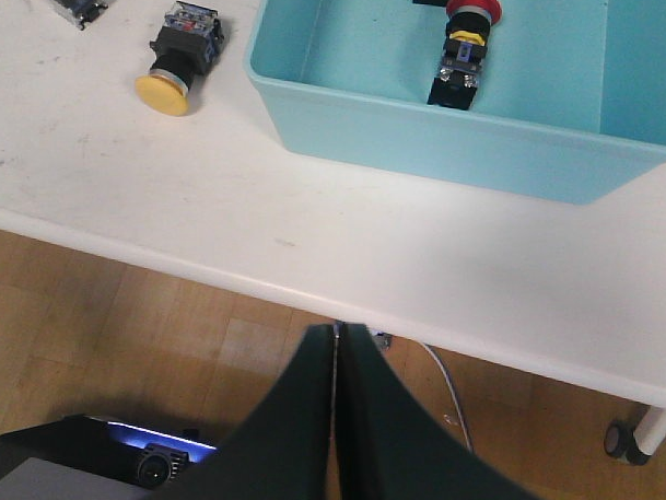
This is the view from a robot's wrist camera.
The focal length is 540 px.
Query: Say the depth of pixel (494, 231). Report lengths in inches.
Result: 14.5in.
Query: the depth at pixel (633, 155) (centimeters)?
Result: 28.0cm.
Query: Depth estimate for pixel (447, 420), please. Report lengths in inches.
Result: 49.6in.
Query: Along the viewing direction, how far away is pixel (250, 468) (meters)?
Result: 0.064m.
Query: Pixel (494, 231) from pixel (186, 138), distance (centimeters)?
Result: 23.1cm.
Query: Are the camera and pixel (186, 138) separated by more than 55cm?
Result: No.
